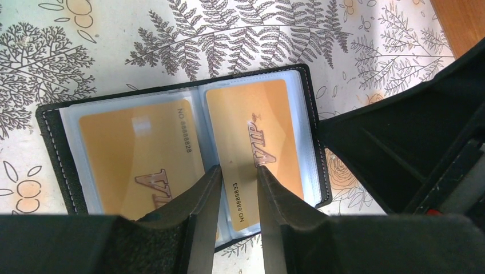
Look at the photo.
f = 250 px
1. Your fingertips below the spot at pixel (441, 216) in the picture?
no
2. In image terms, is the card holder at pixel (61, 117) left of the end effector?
yes
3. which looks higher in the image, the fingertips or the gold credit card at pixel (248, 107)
the gold credit card at pixel (248, 107)
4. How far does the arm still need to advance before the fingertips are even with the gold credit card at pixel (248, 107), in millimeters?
approx. 28 mm
